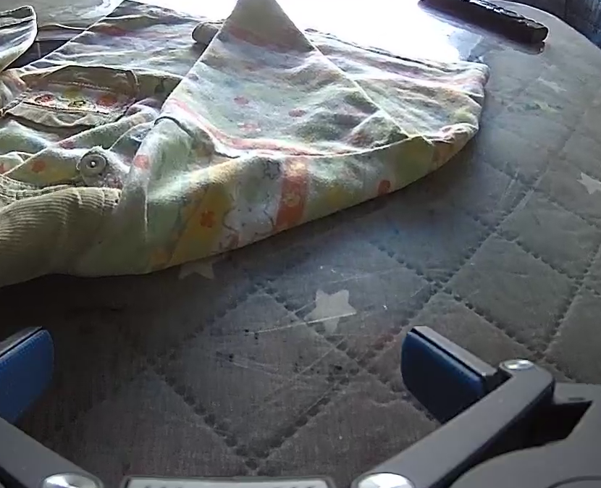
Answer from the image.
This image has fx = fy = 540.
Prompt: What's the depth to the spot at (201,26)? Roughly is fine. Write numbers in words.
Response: forty centimetres

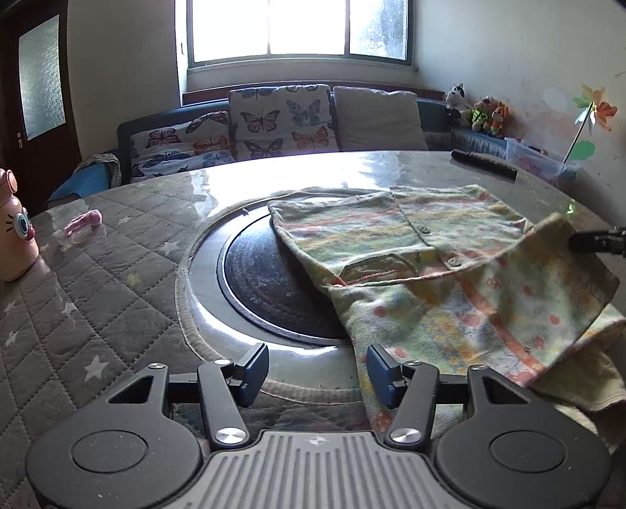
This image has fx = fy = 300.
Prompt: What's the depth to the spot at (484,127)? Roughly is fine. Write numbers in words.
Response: one hundred seventy-five centimetres

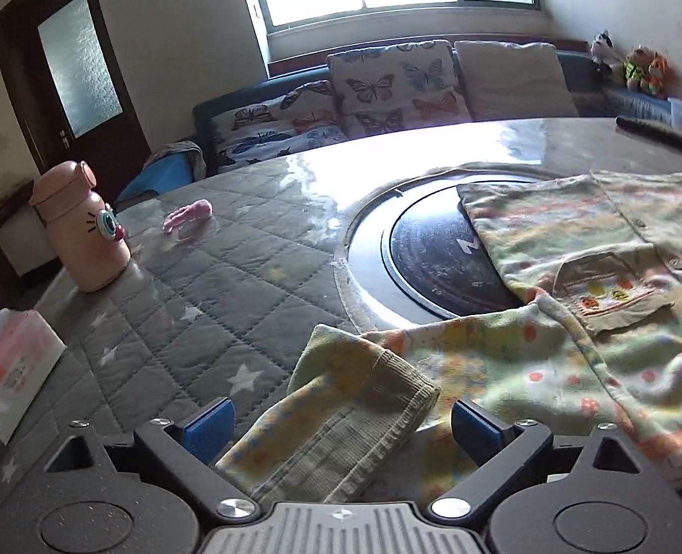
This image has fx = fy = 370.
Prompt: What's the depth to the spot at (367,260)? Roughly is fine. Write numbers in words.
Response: thirty centimetres

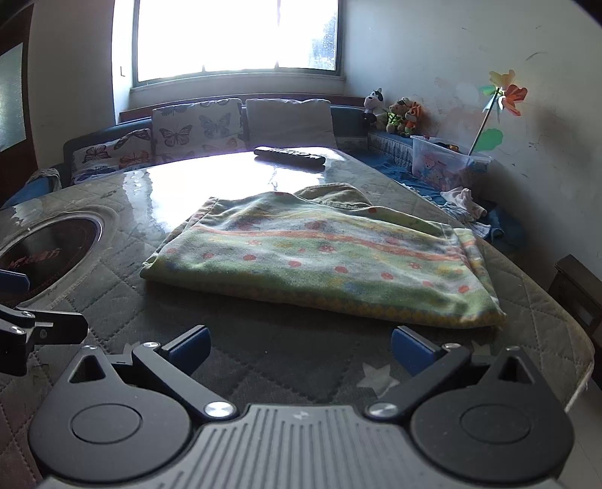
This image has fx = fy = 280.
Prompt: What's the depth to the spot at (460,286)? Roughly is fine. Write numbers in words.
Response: twenty-one centimetres

